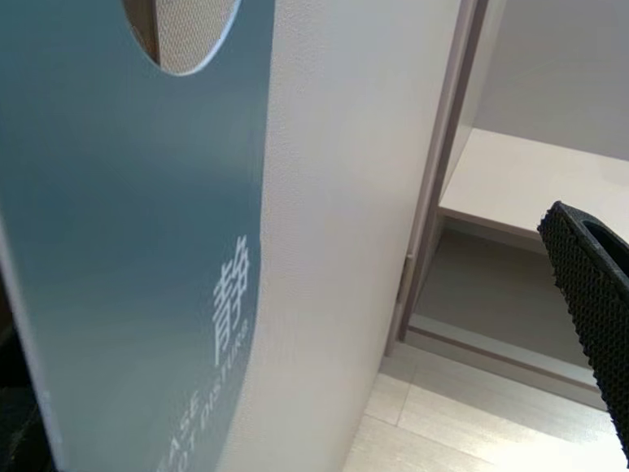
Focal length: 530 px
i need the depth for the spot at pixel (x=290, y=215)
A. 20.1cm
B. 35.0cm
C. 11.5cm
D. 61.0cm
B.
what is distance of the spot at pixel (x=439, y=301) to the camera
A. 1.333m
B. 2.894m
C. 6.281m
A.
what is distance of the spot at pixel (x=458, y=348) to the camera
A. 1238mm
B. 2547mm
A.
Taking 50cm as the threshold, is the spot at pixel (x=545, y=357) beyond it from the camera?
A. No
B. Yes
B.
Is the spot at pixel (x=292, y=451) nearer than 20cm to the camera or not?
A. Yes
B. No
B.
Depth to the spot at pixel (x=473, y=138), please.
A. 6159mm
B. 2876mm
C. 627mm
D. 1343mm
D.
